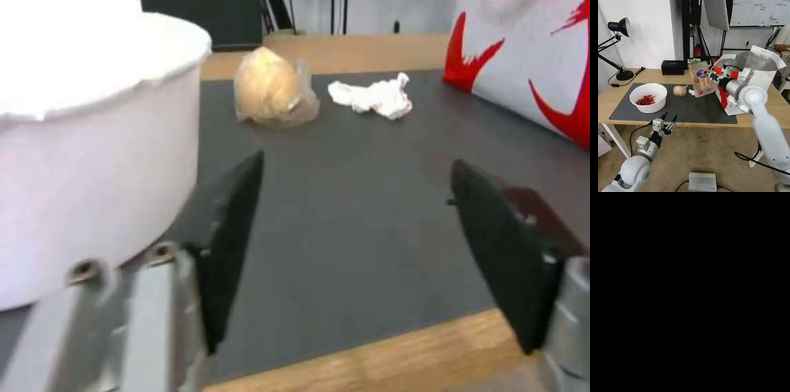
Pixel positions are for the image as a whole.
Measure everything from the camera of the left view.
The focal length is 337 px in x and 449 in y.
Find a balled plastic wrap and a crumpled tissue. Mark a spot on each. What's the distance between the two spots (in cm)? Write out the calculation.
Balled plastic wrap: pixel (272, 92), depth: about 37.4 cm
Crumpled tissue: pixel (372, 96), depth: about 41.9 cm
Gap in the image plane: about 11.8 cm
Depth gap = 41.9 - 37.4 = 4.5 cm
Straight-line distance = sqrt(gap in the image plane^2 + depth gap^2) = sqrt(11.8^2 + 4.5^2) = 12.6 cm
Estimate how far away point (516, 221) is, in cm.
9.4
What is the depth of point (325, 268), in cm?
22.4
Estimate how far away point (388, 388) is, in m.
0.175
